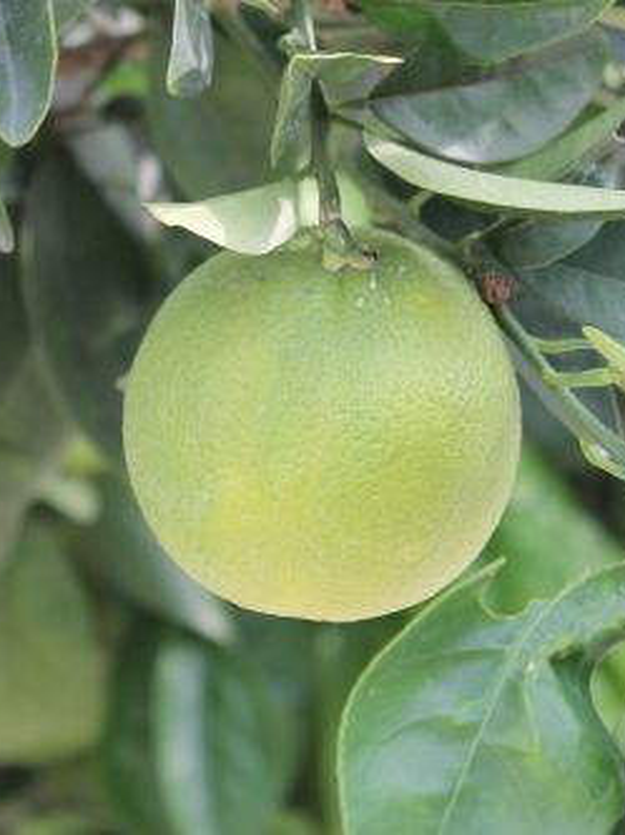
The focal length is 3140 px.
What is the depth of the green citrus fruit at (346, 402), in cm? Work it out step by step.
Opposite edges: (122, 427), (521, 427)
Physical span ≈ 7.5 cm
Span in pixels = 521 - 122 = 399 px
Distance = focal length · physical span / span in pixels = 3140 · 7.5 / 399 = 59.0 cm
